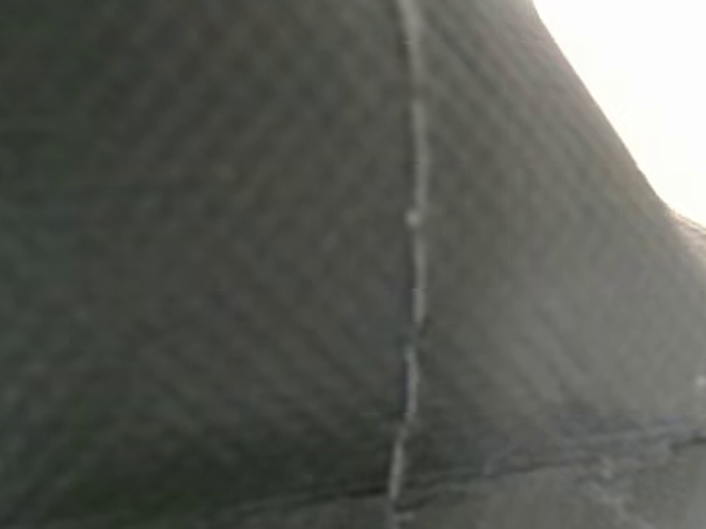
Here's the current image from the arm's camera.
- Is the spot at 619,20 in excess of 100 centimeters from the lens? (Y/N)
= N.
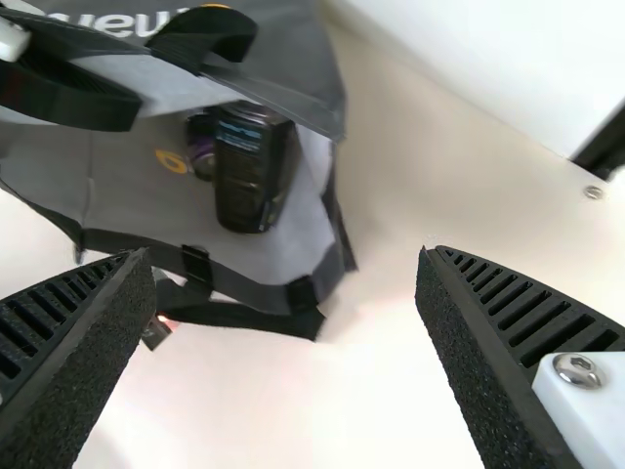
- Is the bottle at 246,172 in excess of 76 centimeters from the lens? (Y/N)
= N.
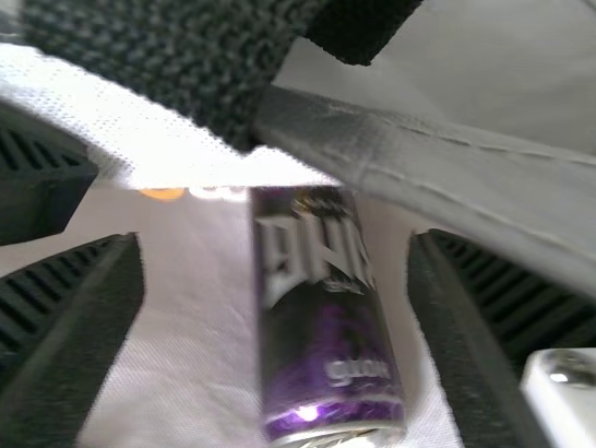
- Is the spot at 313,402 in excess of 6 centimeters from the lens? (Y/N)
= Y.
